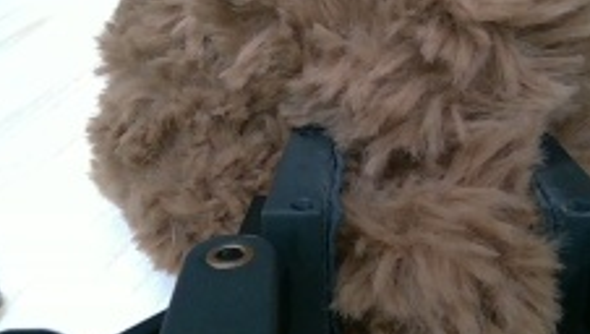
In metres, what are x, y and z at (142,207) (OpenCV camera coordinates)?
(-0.027, 0.007, 0.106)

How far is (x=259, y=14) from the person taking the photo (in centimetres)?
9.2

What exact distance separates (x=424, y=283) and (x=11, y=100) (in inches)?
8.46

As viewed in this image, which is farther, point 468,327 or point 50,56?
point 50,56

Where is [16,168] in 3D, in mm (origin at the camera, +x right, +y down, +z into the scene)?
(-101, 0, 223)

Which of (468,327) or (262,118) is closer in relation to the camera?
(468,327)

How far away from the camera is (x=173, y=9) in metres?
0.099

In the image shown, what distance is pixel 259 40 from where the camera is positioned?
0.091 meters

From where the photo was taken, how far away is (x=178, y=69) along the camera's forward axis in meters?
0.098

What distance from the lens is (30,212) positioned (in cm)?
21.0

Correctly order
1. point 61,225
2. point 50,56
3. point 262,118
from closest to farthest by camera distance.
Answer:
point 262,118 < point 61,225 < point 50,56

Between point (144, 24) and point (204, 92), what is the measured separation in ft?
0.059

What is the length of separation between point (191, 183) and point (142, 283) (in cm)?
9.5

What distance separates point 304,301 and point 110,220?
136 millimetres

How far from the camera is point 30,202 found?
0.213 metres

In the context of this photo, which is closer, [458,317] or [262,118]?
[458,317]

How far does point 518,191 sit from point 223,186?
0.048m

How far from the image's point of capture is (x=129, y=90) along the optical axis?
10.6 cm

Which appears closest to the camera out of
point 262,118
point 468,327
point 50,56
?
point 468,327

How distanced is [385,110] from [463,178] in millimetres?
15

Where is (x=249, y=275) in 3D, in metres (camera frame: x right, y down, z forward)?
(-0.005, 0.013, 0.070)

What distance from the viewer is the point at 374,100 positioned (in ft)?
0.278

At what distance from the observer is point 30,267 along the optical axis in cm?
19.9
